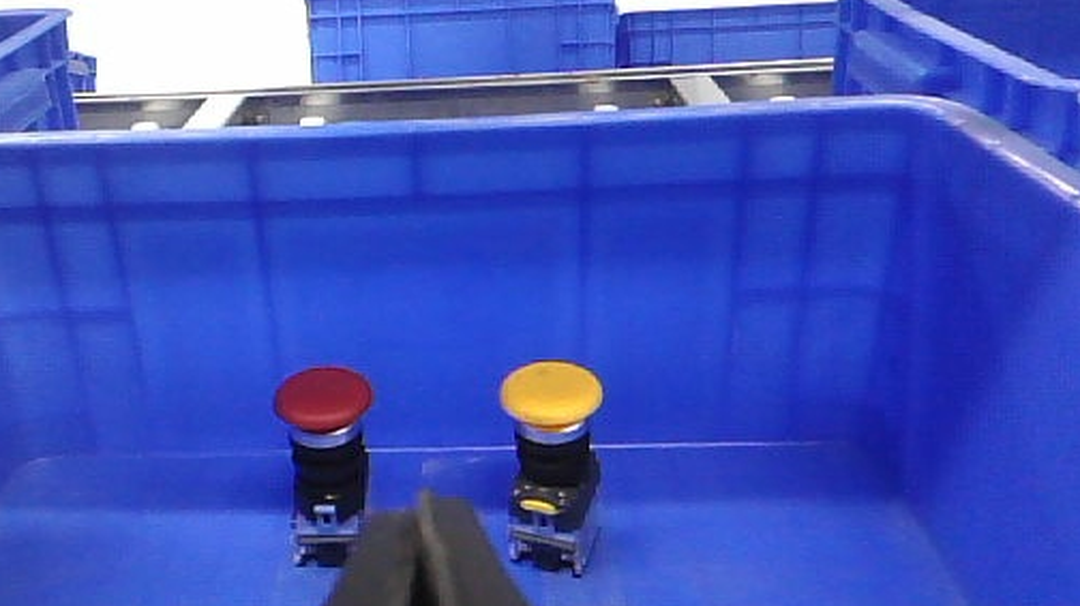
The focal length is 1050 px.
Question: If I'm looking through this camera, how far away is the yellow button near column 551, row 390? In m, please. Roughly is fine. Answer in JSON.
Answer: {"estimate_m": 0.40}

Question: Tell me how wide the yellow button near column 551, row 390 is. In m, please. Roughly is fine. Answer in JSON.
Answer: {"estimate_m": 0.04}

Question: What's the minimum gripper opening that fits around the red button near column 322, row 401? In m, please. Roughly is fine. Answer in JSON.
Answer: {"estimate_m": 0.04}

Question: Let me know the depth of the box. In m, please. Roughly is fine. Answer in JSON.
Answer: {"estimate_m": 0.44}

